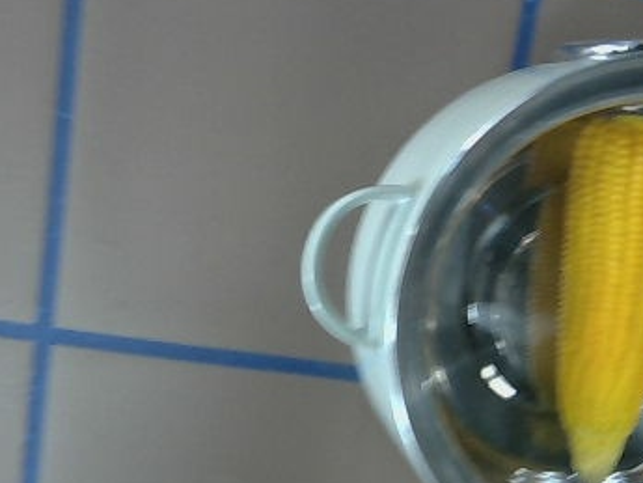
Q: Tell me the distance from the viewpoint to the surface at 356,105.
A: The camera is 47.6 centimeters from the surface at 356,105.
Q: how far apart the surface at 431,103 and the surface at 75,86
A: I get 19.2 centimeters.
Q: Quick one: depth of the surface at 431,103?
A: The surface at 431,103 sits about 47.9 centimeters away.
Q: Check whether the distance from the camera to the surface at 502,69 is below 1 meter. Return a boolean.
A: true
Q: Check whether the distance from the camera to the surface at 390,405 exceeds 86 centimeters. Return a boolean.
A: false
